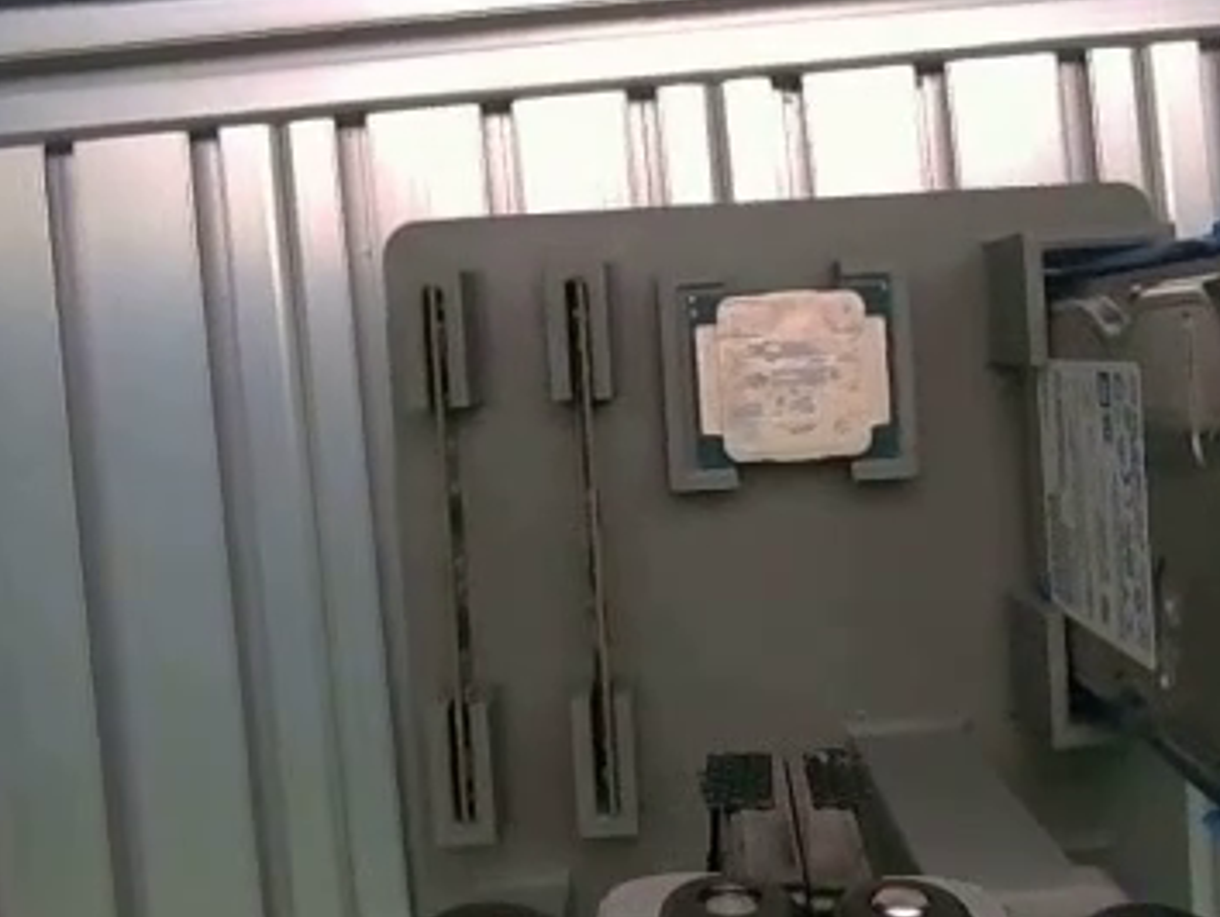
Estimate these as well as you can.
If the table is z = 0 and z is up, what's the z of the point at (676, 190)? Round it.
0.00 m

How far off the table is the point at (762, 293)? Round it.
0.02 m

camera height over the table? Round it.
0.37 m

